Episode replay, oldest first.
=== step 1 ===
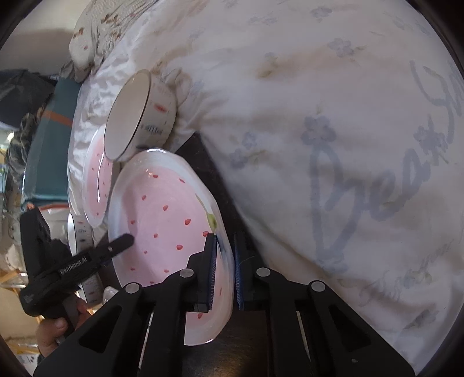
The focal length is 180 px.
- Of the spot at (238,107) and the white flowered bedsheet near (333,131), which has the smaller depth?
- the white flowered bedsheet near (333,131)
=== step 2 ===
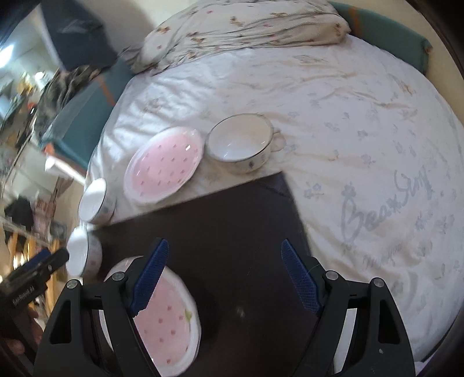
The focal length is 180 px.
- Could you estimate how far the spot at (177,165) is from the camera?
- 36.6 centimeters
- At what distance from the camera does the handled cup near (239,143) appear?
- 28.7 centimeters
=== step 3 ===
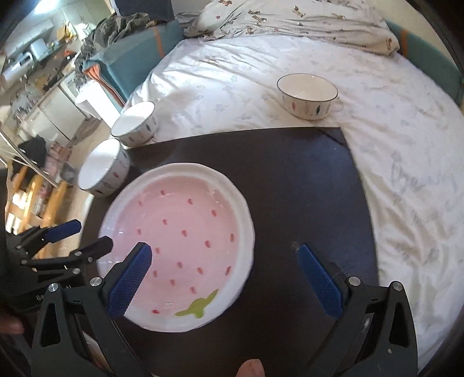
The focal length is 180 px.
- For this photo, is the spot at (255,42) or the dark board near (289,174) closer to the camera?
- the dark board near (289,174)
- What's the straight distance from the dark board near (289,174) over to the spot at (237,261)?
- 13.8 centimeters
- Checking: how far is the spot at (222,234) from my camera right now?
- 19.1 centimeters
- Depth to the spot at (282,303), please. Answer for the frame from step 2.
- 19.1 centimeters
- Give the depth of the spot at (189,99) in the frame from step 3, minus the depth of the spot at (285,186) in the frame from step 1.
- 27.6 centimeters
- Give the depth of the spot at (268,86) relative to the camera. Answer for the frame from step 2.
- 39.0 centimeters
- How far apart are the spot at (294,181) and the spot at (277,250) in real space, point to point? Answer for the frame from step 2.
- 10.9 centimeters
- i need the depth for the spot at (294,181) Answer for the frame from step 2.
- 26.5 centimeters
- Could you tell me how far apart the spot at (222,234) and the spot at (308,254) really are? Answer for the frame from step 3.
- 11.1 centimeters
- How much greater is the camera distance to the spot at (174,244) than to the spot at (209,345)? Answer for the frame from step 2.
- 9.4 centimeters
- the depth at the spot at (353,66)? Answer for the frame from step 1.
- 7.4 centimeters
